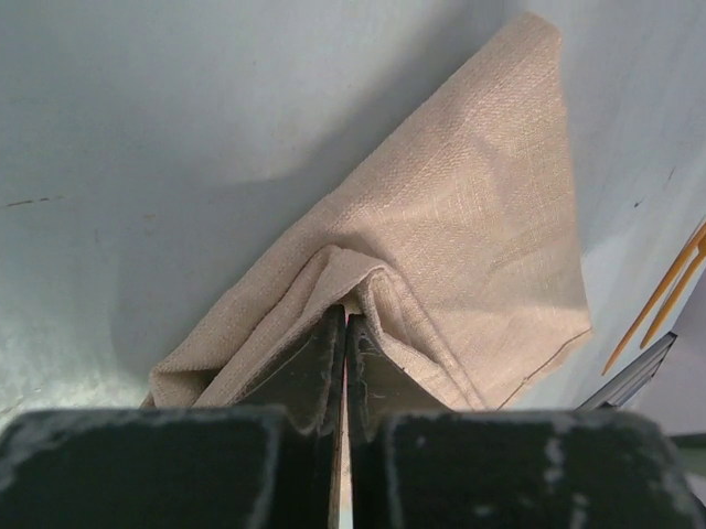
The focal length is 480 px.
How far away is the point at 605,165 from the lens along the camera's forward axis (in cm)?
25.8

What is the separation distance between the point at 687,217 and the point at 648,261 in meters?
0.065

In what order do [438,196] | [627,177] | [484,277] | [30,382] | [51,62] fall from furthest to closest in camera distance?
1. [627,177]
2. [484,277]
3. [438,196]
4. [30,382]
5. [51,62]

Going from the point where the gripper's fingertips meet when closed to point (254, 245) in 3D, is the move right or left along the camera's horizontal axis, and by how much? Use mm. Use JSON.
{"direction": "left", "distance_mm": 25}

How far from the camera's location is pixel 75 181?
94 millimetres

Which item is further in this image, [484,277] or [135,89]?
[484,277]

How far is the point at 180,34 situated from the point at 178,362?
0.080 meters

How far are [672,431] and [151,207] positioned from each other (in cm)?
88.2

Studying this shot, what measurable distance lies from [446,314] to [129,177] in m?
0.141

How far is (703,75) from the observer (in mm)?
292

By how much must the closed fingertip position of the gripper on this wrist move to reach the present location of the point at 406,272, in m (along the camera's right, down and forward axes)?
(0.021, -0.015, 0.021)

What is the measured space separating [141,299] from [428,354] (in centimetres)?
12.9

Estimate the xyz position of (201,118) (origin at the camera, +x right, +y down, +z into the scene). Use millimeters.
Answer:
(-34, -32, 105)

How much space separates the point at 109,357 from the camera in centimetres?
11.7

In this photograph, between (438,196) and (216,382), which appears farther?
(438,196)

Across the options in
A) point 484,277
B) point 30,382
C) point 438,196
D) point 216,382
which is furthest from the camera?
point 484,277

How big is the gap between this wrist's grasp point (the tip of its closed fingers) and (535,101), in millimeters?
93

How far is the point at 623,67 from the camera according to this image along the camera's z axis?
221 mm

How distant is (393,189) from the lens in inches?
5.56

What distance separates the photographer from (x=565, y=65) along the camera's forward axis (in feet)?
0.617

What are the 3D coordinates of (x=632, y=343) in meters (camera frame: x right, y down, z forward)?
(0.311, 0.088, 0.523)

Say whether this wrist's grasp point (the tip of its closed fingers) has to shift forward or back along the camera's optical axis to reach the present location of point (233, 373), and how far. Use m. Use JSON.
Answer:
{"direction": "back", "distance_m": 0.019}

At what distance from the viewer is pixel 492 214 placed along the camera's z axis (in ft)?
0.591

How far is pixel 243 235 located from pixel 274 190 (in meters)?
0.015

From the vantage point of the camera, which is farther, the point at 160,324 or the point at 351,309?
the point at 351,309

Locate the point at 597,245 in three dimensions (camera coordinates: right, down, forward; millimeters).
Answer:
(159, -13, 308)

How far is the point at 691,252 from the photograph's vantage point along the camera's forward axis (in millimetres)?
480
